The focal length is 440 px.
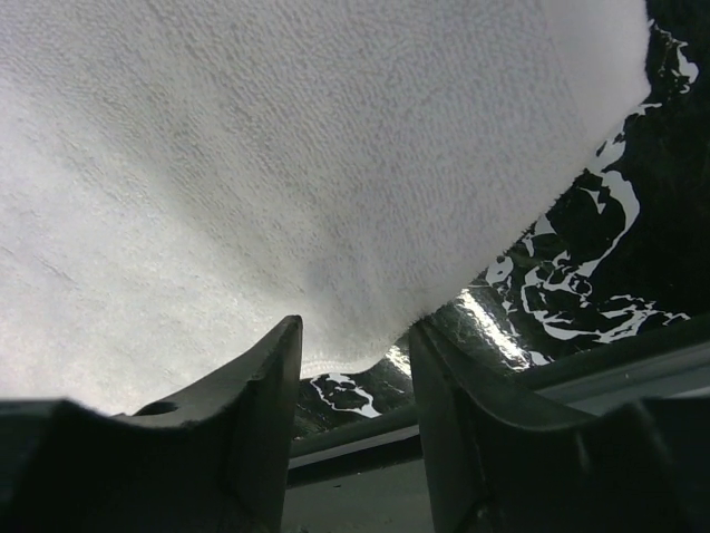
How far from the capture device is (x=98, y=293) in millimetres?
179

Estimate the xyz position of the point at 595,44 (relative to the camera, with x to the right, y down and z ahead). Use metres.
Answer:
(0.053, -0.049, 0.095)

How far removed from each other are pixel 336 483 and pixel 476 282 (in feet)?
0.588

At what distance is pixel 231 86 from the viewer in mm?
113

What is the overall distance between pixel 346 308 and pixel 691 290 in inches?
4.46

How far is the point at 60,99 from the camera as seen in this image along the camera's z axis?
0.124 m

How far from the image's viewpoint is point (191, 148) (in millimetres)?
127

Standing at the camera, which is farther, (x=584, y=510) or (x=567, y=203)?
(x=567, y=203)

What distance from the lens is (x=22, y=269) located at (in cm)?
17.5

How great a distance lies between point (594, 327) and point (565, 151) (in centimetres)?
7.2

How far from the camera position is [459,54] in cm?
10.1

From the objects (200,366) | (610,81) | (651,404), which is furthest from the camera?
(200,366)

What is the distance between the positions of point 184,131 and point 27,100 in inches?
1.86

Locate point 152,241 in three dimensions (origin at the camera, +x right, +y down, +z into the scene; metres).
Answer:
(-0.072, -0.009, 0.155)

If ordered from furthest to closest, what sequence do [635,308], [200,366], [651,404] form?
[200,366] > [635,308] > [651,404]

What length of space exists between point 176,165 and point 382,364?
110 millimetres

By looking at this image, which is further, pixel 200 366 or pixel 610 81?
pixel 200 366

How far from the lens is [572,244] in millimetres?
132

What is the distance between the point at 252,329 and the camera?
0.178m

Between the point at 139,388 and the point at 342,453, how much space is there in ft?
0.370

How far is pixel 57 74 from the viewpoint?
4.72 inches

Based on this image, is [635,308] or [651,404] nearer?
[651,404]

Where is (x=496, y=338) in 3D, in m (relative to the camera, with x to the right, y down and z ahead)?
(0.053, 0.027, 0.164)
